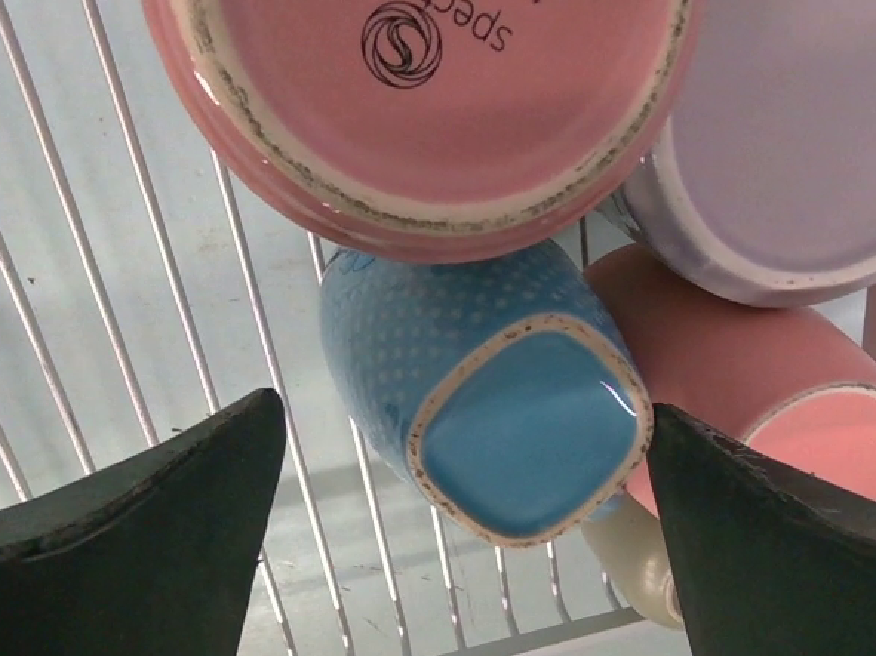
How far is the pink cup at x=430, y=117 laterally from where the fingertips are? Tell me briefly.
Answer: Probably 0.4 cm to the left.
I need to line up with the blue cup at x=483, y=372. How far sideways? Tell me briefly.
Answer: From here, 0.5 cm to the right.
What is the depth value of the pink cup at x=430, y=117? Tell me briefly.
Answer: It's 9.6 cm away.
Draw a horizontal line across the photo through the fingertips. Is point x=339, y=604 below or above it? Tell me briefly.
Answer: In the photo, point x=339, y=604 is below the fingertips.
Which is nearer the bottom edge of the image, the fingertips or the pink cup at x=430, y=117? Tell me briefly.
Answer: The fingertips are closer to the bottom edge than the pink cup at x=430, y=117.
